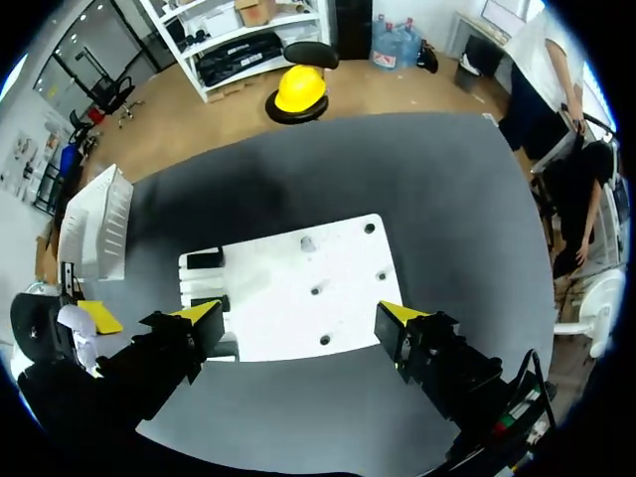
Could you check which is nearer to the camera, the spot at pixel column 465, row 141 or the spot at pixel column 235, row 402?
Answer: spot at pixel column 235, row 402
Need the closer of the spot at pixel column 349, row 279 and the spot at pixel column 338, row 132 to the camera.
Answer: spot at pixel column 349, row 279
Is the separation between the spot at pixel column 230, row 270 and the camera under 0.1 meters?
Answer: Nope.
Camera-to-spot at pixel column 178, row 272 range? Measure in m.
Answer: 0.285
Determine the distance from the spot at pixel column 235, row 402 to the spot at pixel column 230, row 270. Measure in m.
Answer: 0.203
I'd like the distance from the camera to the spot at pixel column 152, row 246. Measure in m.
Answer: 0.306
